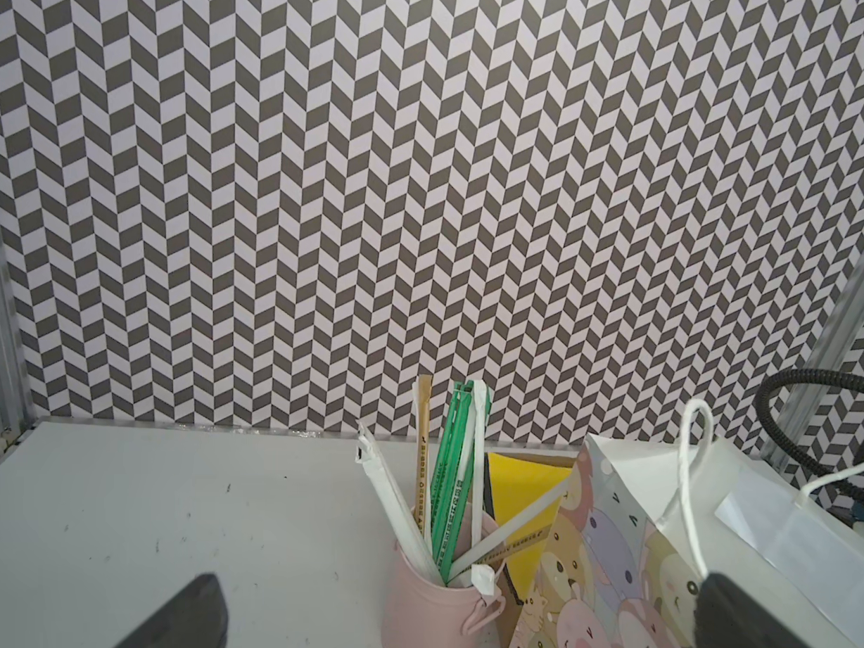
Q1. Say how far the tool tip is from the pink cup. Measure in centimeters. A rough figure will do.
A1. 33 cm.

